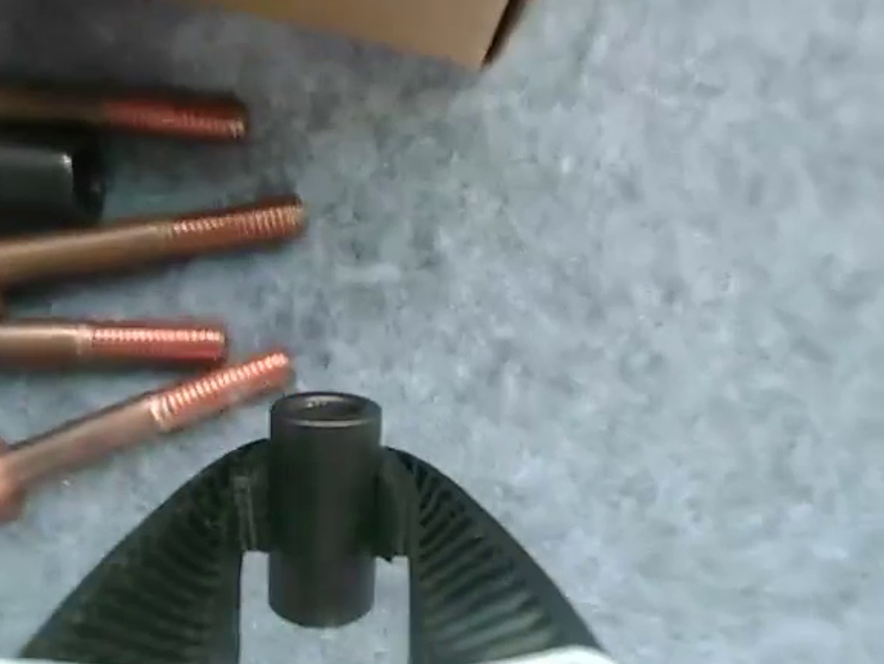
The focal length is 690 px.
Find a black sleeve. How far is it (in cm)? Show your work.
Pixel: (323, 525)
Edge pixels: (326, 392), (326, 626)
Apparent span = 626 - 392 = 234 px
Real span: about 3.9 cm
Depth = focal length * real span / apparent span = 690 * 3.9 / 234 = 11.5 cm
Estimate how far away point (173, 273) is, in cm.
15.6
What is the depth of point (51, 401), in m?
0.16
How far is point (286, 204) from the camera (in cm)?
15.1
